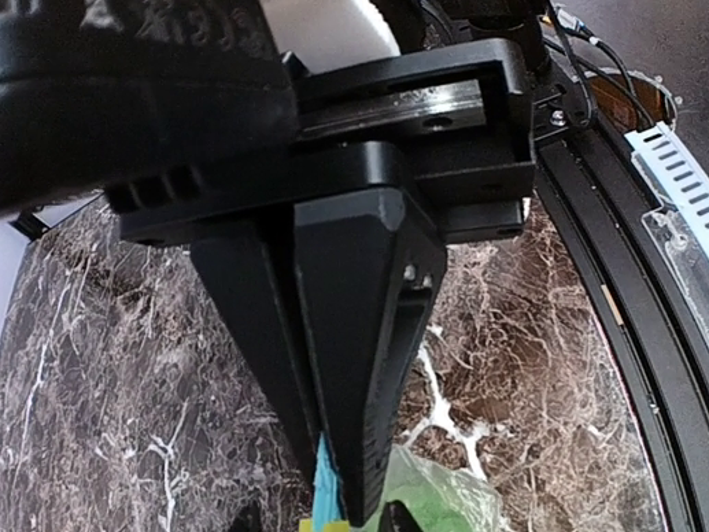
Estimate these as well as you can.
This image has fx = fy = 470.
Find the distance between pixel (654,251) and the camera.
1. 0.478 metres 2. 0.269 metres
2. 0.269 metres
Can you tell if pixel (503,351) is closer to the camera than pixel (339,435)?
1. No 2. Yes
1. No
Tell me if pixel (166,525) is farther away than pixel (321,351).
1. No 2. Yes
2. Yes
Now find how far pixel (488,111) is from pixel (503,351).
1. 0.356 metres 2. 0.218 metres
2. 0.218 metres
